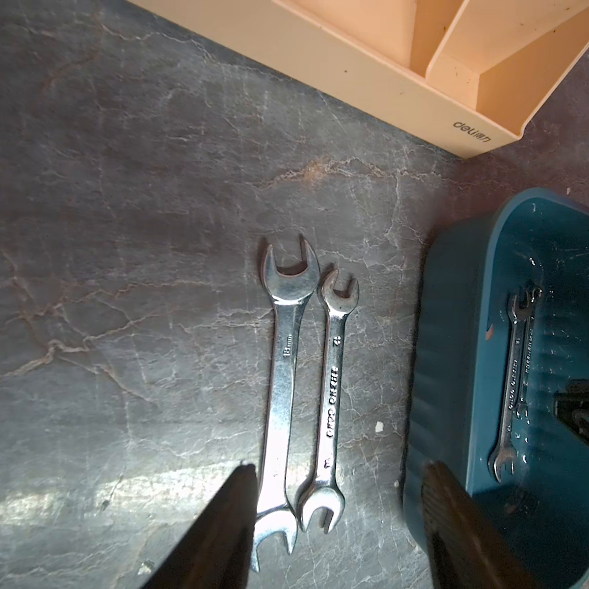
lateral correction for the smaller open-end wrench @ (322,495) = Left
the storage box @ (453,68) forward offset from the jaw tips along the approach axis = 21.9 centimeters
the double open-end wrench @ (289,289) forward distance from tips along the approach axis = 11.0 centimeters
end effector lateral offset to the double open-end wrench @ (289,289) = 2.9 centimeters to the left
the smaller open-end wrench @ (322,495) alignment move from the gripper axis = 1.1 centimeters to the left and 10.8 centimeters down
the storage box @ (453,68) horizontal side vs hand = Right
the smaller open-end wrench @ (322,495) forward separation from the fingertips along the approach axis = 6.6 centimeters
